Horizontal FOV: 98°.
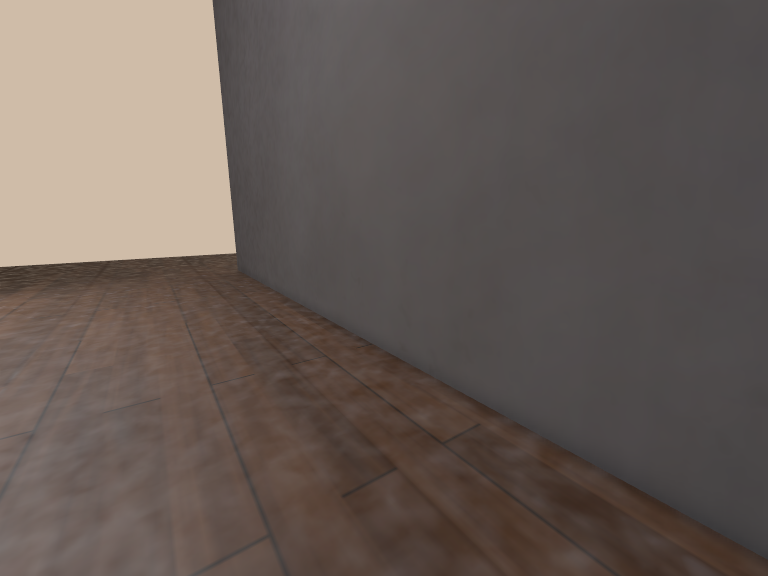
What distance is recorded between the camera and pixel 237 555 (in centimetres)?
31.7

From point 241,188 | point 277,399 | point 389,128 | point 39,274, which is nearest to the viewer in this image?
point 277,399

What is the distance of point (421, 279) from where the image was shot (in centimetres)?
66.5

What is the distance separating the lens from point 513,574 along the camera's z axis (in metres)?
0.30

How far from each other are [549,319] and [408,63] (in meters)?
0.52

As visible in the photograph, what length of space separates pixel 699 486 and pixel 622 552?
0.11m

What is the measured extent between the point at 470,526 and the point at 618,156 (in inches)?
16.79

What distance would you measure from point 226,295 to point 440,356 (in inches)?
42.01

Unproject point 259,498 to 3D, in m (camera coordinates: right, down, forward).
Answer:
(-0.142, 0.240, 0.382)

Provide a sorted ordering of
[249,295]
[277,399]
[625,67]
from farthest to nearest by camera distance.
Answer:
[249,295]
[277,399]
[625,67]

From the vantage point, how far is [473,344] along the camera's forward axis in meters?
0.57

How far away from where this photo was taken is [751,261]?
0.30 m

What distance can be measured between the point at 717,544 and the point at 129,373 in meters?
0.93

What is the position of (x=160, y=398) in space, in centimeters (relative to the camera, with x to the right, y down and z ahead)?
(-39.6, 19.6, 59.5)

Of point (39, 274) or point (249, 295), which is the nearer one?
point (249, 295)

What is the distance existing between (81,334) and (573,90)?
123.9 centimetres

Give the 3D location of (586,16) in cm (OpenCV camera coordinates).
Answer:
(22.8, -30.6, 37.8)

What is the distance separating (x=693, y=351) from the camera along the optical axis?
0.34 m

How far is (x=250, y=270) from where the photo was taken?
1.80m

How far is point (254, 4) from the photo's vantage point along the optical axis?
1.26m

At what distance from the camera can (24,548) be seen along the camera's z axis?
325mm

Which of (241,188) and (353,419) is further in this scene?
(241,188)
